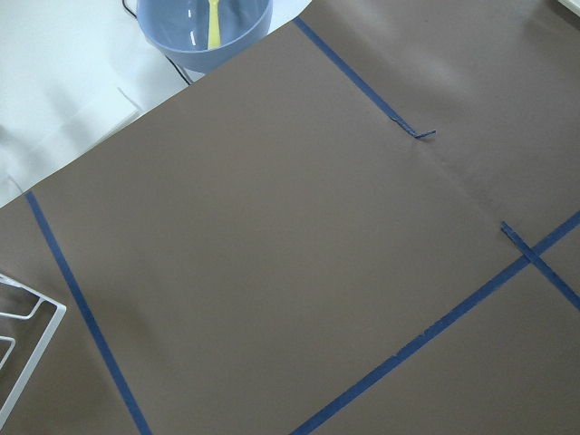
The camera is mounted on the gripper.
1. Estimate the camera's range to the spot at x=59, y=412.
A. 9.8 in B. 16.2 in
B
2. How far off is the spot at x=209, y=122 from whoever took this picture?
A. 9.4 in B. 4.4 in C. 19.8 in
C
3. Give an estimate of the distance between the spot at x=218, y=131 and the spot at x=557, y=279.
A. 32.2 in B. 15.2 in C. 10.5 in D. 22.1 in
B
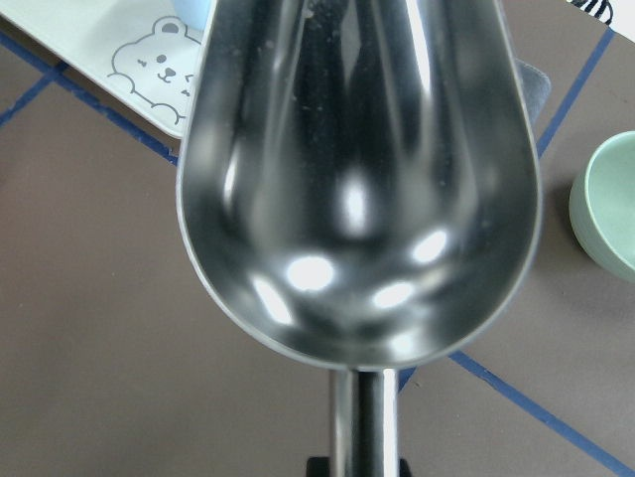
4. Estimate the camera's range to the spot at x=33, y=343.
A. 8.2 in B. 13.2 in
B
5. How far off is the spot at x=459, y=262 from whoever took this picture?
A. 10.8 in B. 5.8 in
B
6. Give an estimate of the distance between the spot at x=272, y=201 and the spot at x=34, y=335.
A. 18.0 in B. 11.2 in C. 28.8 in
B
